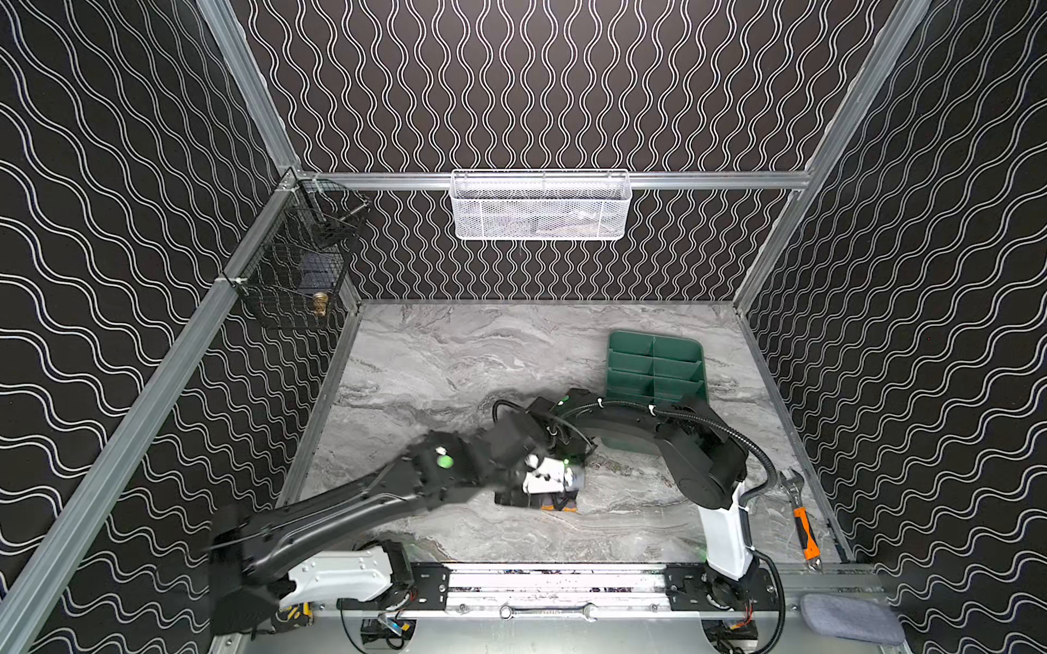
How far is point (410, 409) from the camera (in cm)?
99.9
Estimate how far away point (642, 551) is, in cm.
80.6
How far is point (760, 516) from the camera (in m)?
0.843
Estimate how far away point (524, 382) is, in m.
1.060
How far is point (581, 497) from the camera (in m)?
0.869
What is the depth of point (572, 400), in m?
0.716
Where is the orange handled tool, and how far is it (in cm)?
(803, 524), 82.2 cm
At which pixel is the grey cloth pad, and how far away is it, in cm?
(843, 617), 70.5 cm
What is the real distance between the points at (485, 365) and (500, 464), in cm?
58.2
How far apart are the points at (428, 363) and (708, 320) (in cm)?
81.4
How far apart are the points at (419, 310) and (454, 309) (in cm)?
10.6
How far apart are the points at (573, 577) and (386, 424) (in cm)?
53.5
